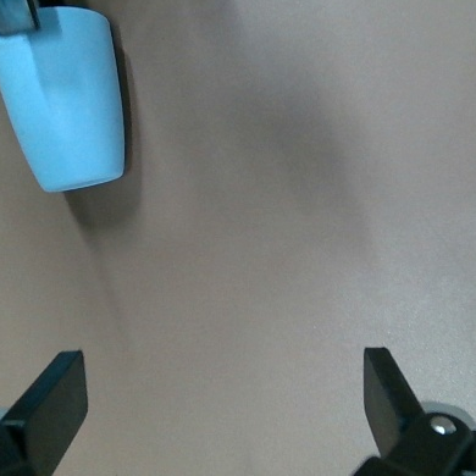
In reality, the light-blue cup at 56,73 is 6.9 cm wide.
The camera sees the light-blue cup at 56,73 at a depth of 28.4 cm.
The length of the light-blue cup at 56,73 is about 10.9 cm.
